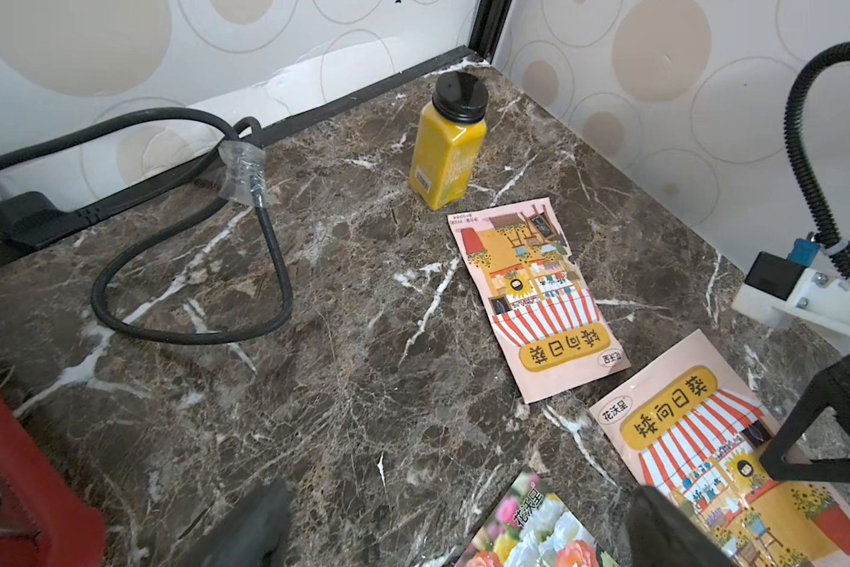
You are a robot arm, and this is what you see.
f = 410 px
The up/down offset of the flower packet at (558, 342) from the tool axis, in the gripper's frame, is 11.2 centimetres down.
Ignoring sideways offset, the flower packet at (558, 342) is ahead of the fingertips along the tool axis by 21.9 centimetres.
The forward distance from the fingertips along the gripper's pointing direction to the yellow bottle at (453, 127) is 26.8 centimetres.
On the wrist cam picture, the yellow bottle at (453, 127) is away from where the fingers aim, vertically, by 4.2 centimetres up.
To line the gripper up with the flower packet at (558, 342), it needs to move 8.6 centimetres to the right.
